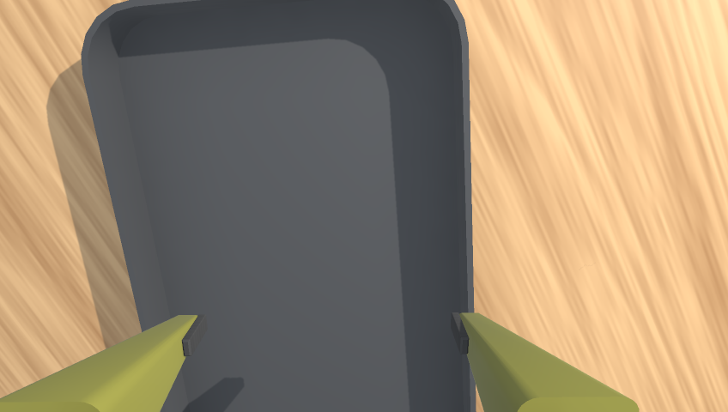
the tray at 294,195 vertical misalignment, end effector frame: 2.0 cm up
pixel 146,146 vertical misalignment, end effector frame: 4.2 cm up
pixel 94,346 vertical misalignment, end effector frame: 6.5 cm down
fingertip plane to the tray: 7.9 cm
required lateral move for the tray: left
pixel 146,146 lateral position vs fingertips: 8.8 cm left
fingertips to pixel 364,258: 7.9 cm
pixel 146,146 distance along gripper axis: 8.3 cm
